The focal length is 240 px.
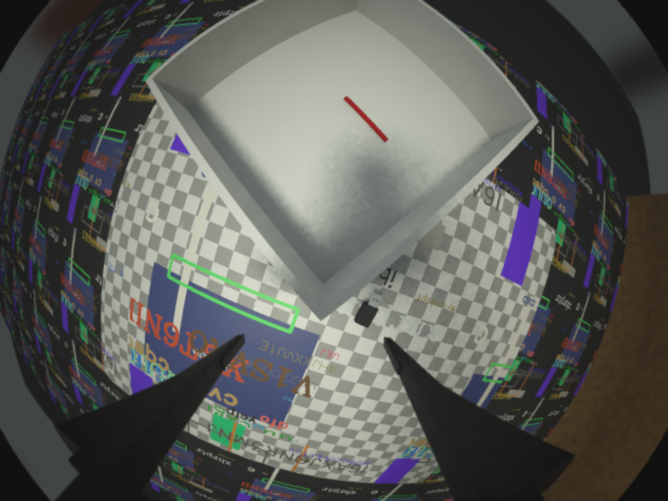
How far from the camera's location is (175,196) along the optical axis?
193 mm

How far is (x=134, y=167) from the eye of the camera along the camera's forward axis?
18.8cm

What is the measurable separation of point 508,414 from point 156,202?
54.9cm

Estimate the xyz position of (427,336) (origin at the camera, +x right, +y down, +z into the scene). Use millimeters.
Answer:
(92, 85, 210)

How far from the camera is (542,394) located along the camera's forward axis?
231mm

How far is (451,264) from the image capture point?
20.7 cm

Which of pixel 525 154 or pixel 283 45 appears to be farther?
pixel 525 154

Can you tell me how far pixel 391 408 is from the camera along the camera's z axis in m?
0.215

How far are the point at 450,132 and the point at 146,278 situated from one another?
0.353 metres

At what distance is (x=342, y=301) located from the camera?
0.436ft

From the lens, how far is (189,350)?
0.203m

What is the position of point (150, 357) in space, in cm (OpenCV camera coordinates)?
(-22.0, 12.9, 20.1)

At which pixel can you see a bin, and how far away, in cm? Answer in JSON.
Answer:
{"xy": [323, 147], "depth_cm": 19.3}

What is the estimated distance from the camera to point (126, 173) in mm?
187

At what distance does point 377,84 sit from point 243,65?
143 millimetres

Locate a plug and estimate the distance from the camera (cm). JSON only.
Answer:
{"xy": [367, 310], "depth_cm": 19.4}

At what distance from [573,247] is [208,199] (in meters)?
0.472

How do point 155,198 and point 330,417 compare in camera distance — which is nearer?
point 155,198
